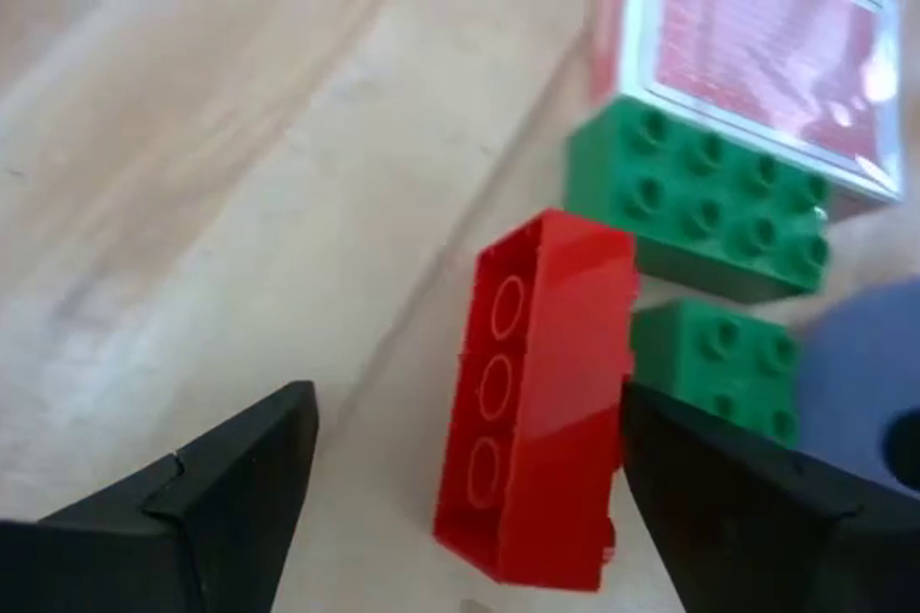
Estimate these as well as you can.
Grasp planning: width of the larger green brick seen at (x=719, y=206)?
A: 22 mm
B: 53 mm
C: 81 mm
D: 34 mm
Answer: D
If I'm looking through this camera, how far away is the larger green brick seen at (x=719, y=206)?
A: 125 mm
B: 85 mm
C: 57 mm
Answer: A
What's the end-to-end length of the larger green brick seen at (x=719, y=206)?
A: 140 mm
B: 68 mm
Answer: B
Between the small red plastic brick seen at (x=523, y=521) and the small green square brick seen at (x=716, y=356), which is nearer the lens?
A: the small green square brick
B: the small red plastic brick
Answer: B
